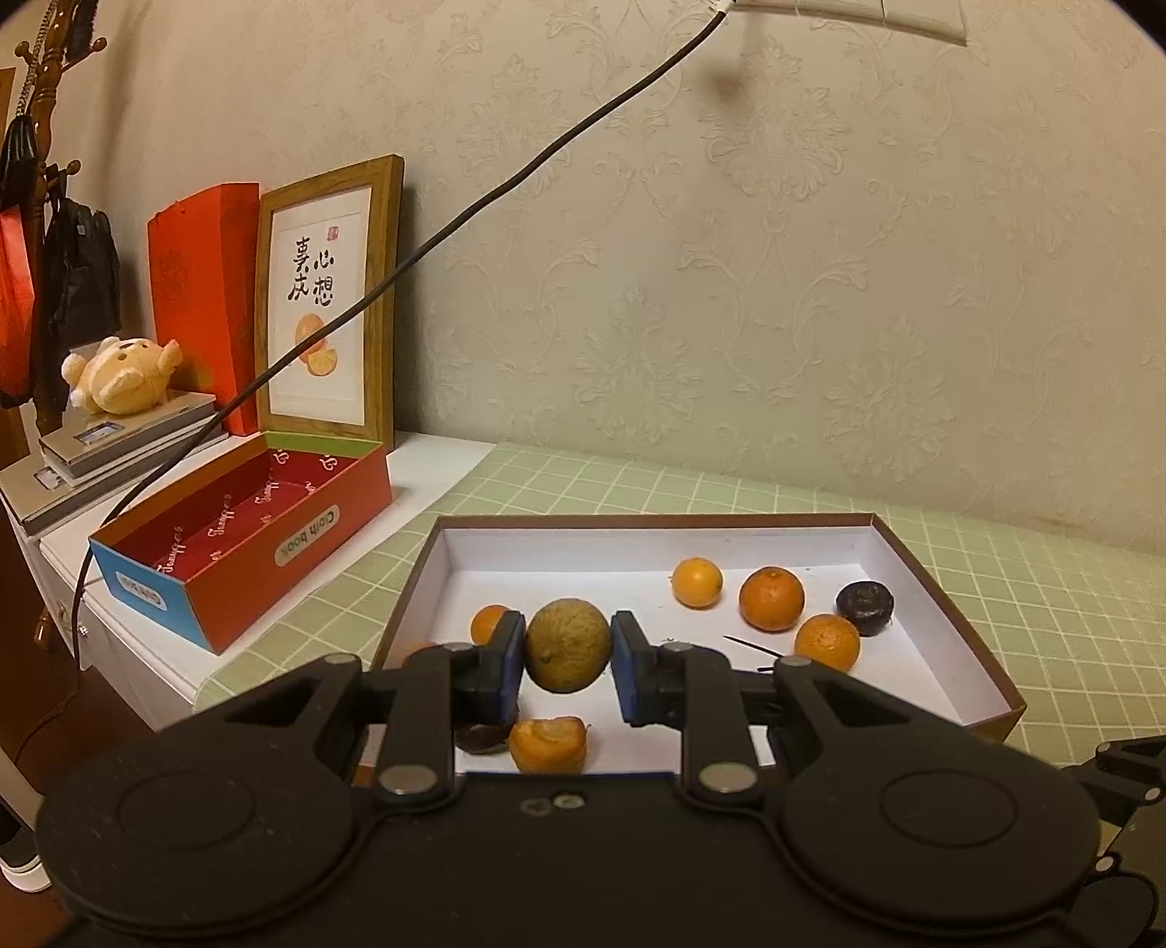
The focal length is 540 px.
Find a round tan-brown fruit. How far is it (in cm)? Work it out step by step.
Position in the image: (568, 636)
Edges: (568, 598), (568, 692)
Apparent span = 692 - 598 = 94 px
Physical span ≈ 2.6 cm
Distance = focal length * physical span / apparent span = 540 * 2.6 / 94 = 14.9 cm
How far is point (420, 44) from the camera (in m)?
0.46
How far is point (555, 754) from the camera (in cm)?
22.6
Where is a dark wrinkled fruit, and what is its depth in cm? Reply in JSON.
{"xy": [868, 604], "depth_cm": 31.2}
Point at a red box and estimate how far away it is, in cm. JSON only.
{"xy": [216, 531], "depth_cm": 43.9}
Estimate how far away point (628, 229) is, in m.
0.49
